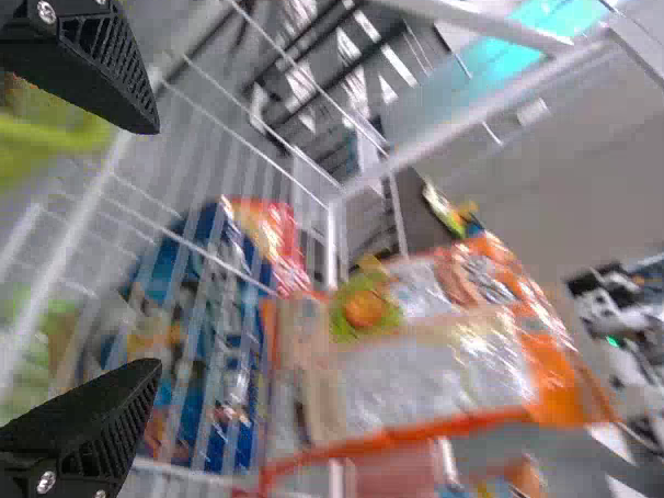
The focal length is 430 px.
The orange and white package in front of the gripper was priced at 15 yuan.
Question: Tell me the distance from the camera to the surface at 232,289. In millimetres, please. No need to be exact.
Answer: About 418 mm.

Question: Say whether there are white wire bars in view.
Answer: Yes, there are.

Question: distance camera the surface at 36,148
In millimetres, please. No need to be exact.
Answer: About 280 mm.

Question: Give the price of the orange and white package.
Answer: 15 yuan

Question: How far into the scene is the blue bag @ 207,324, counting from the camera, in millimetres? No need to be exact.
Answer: About 410 mm.

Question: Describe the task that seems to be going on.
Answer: Handling packaged goods at a wire rack

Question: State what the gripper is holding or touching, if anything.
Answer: The gripper's jaws are open and do not appear to be holding anything.

